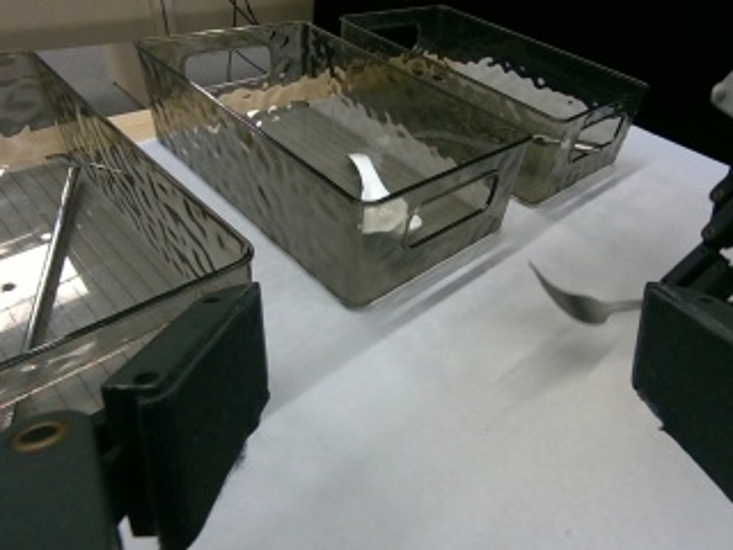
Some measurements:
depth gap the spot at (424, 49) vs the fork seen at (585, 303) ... 30.9 cm
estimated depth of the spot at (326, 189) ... 26.1 cm
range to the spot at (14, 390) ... 16.9 cm
